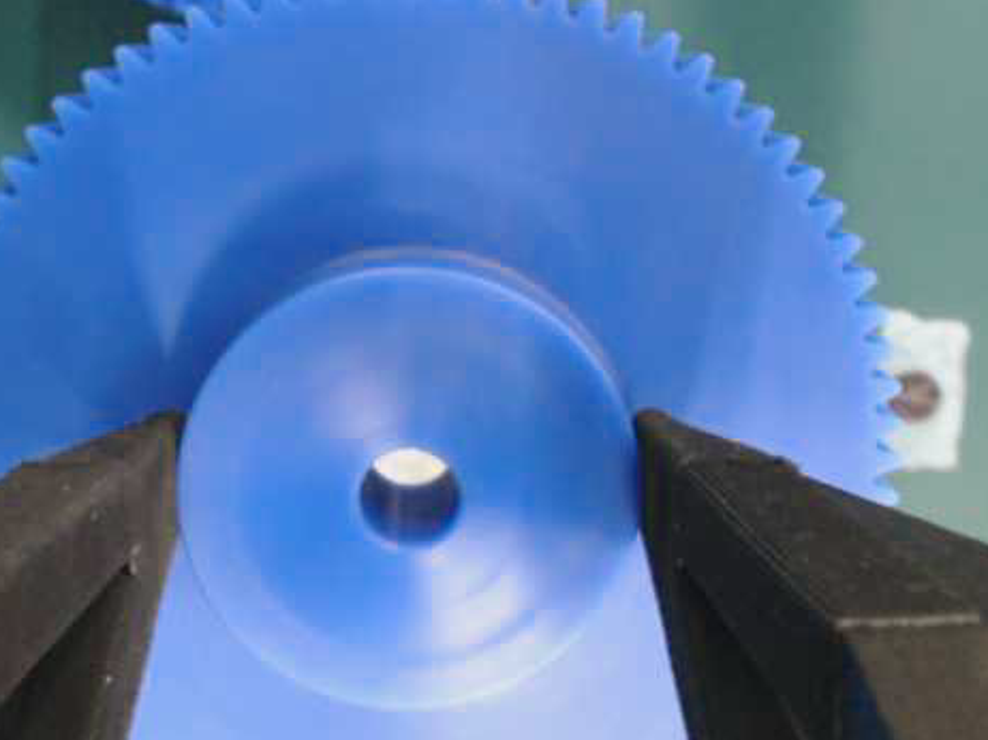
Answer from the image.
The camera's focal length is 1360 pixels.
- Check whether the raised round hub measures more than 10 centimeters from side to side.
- No
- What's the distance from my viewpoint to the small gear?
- 16.7 centimeters
